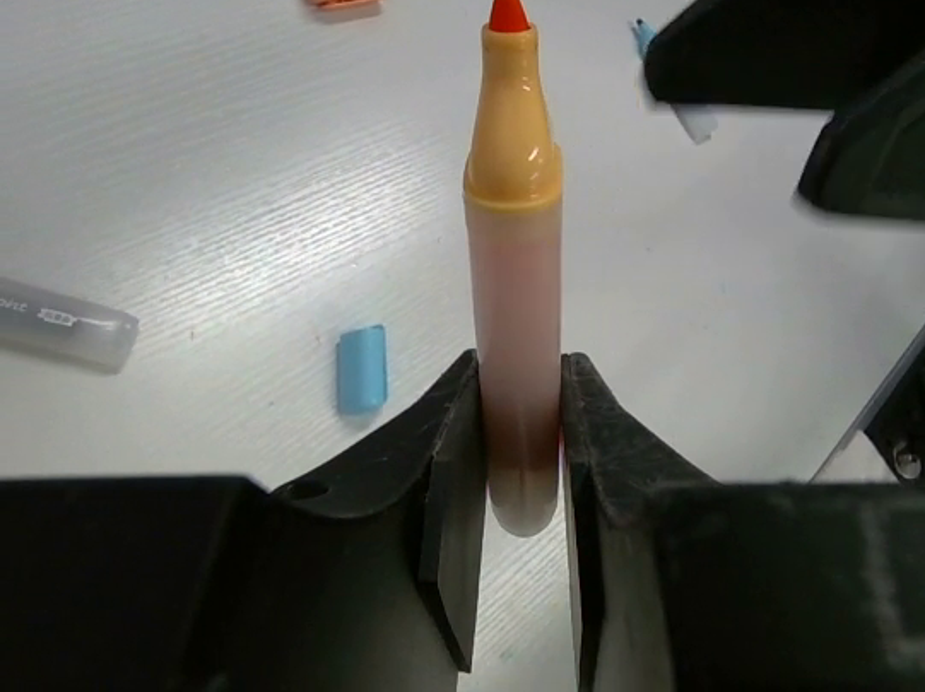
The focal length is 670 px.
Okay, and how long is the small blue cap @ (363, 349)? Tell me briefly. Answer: close to 0.041 m
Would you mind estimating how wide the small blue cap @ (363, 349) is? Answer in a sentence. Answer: I'd put it at 0.023 m.
